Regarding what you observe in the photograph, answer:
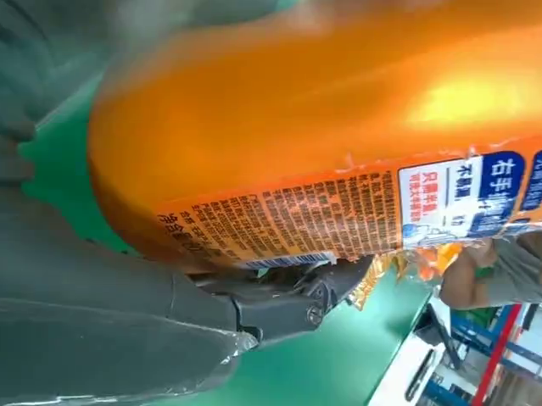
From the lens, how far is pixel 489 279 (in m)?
0.90

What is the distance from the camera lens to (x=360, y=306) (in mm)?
550

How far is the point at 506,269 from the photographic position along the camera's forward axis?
0.86 meters

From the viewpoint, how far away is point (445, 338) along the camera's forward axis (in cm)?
97.2

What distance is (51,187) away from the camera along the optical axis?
21.3cm

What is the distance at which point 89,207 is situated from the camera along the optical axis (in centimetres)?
23.0
